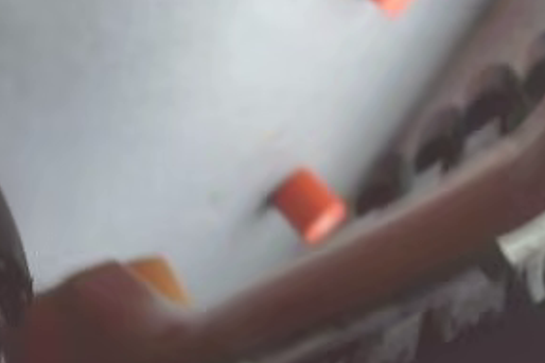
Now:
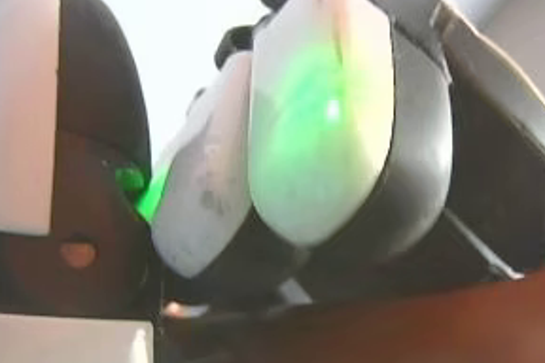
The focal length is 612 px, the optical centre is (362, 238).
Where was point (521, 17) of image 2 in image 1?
[479, 55]
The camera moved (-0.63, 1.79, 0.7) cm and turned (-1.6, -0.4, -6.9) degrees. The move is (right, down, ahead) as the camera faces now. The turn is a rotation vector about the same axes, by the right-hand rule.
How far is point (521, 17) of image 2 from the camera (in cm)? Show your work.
Match in image 1: (479, 55)
Lens distortion: small
With the camera's turn undone = (479, 55) rotated by (1.6, 0.4, 6.9) degrees = (507, 52)
Parallax in y = 52 − 17 = 35 px
Pixels from centre = 52 − 238 = -186 px
Depth = (focal length × move down − pixels from centre × move ahead) ÷ parallax = (612 × 1.79 − (-186) × 0.7) ÷ 35 = (1095.48 − (-130.2)) ÷ 35 = 1225.68 ÷ 35 = 35.0 cm
